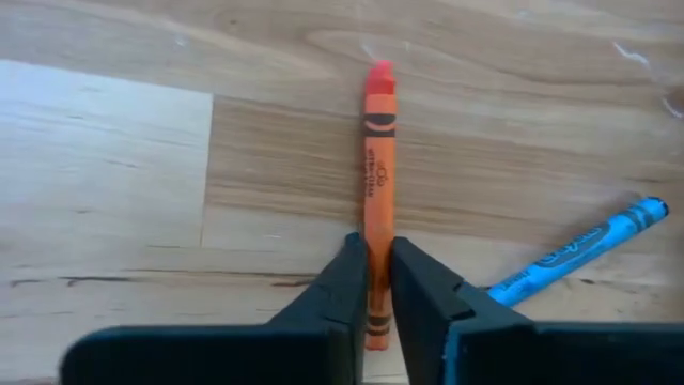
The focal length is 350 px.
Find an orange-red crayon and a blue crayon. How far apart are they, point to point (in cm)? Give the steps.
Orange-red crayon: pixel (378, 160), depth ≈ 10.0 cm
Blue crayon: pixel (578, 251), depth ≈ 11.3 cm
Offset across the image ≈ 7.3 cm
Depth offset = 11.3 - 10.0 = 1.3 cm
Total distance = sqrt(offset across the image^2 + depth offset^2) = sqrt(7.3^2 + 1.3^2) = 7.4 cm
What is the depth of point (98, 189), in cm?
9.5
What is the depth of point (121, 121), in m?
0.092
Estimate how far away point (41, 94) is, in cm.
8.8
